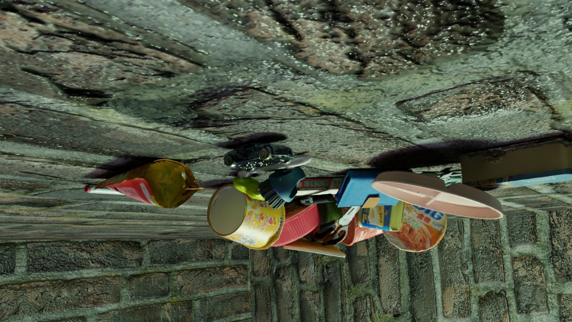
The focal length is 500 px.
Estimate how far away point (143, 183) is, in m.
0.78
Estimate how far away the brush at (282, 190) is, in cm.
84.2
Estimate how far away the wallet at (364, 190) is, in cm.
98.2
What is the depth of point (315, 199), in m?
1.04
